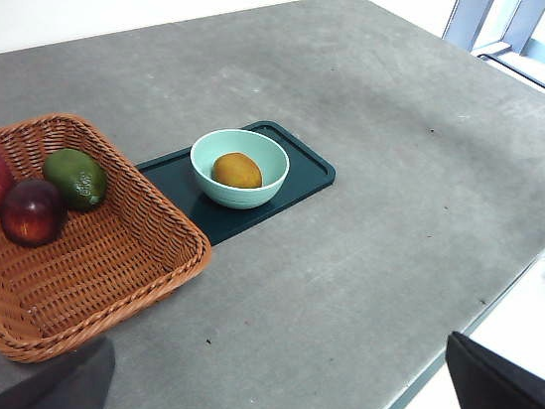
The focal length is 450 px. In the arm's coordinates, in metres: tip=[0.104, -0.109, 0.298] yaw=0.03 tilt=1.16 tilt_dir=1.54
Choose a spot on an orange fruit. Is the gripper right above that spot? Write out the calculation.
Orange fruit: pixel (237, 169)
Spot straight below the gripper: below the image
Gap right in the image ≈ -0.025 m
Gap up in the image ≈ 0.383 m
Image right, in the arm's axes = (cos(yaw), sin(yaw)) = (cos(0.03), sin(0.03)) = (1.000, 0.030)
Image up, in the arm's axes = (-sin(yaw), cos(yaw)) = (-0.030, 1.000)
Move = gap right · image right + gap up · image up = -0.025 · (1.000, 0.030) + 0.383 · (-0.030, 1.000) = (-0.036, 0.382) m
New position = tip + move = (0.104, -0.109) + (-0.036, 0.382) = (0.068, 0.273) m
Distance to move = √((-0.036)² + 0.382²) = 0.384 m
Lined up (within 0.02 m)? 0.384 ≥ 0.02, so no
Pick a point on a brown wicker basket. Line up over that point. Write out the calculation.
Brown wicker basket: pixel (68, 249)
Spot straight below the gripper: below the image
Gap right in the image ≈ -0.191 m
Gap up in the image ≈ 0.265 m
Image right, in the arm's axes = (cos(yaw), sin(yaw)) = (cos(0.03), sin(0.03)) = (1.000, 0.030)
Image up, in the arm's axes = (-sin(yaw), cos(yaw)) = (-0.030, 1.000)
Move = gap right · image right + gap up · image up = -0.191 · (1.000, 0.030) + 0.265 · (-0.030, 1.000) = (-0.199, 0.259) m
New position = tip + move = (0.104, -0.109) + (-0.199, 0.259) = (-0.095, 0.150) m
Distance to move = √((-0.199)² + 0.259²) = 0.327 m
Lined up before the move (within 0.02 m)? 0.327 ≥ 0.02, so no
